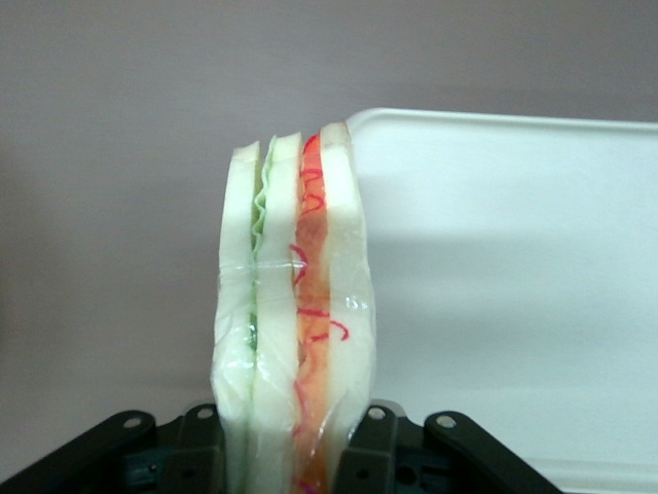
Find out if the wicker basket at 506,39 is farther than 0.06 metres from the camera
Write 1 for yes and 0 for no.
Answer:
I don't see a wicker basket.
is there a sandwich here
Write 1 for yes and 0 for no.
Answer:
1
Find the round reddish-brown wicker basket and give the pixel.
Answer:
No round reddish-brown wicker basket in view, so I can't say.
